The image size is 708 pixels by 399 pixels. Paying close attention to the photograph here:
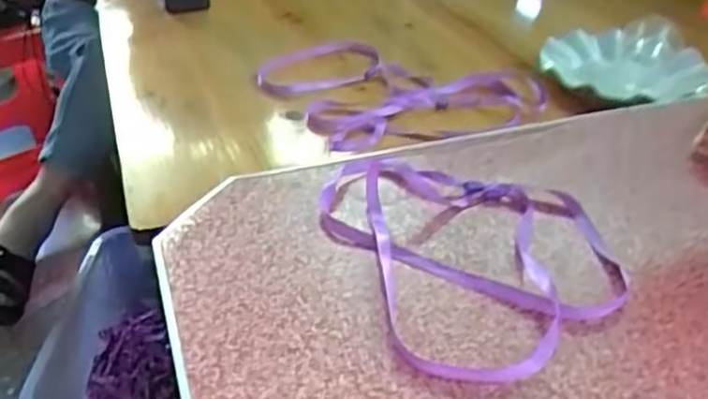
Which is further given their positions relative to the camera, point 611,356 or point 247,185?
point 247,185

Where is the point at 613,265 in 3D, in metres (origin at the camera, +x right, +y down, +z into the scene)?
(0.168, 0.043, 0.456)

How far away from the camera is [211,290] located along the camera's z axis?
44.4cm

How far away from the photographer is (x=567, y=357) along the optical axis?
0.392 meters

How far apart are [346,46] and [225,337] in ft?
1.457

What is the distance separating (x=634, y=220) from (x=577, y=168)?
0.253ft

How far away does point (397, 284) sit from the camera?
1.451ft

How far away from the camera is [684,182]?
547 millimetres

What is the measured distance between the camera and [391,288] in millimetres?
440

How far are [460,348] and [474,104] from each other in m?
0.340

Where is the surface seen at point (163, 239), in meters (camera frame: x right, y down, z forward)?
(-0.135, 0.028, 0.498)

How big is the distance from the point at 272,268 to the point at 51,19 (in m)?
1.120

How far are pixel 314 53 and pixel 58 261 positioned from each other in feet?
3.279

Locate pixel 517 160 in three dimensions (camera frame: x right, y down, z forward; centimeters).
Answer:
(13.0, -3.1, 56.1)

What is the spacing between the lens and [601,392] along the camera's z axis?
372 millimetres

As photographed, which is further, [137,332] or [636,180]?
[137,332]

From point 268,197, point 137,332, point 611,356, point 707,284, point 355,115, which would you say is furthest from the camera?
point 137,332

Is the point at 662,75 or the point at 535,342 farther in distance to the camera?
the point at 662,75

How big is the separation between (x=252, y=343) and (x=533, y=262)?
0.608 ft

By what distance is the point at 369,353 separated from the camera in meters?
0.396

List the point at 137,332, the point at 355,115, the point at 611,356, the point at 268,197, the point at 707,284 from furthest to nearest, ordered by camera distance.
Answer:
the point at 137,332, the point at 355,115, the point at 268,197, the point at 707,284, the point at 611,356

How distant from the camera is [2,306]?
107.0 centimetres

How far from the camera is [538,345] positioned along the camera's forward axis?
15.69 inches
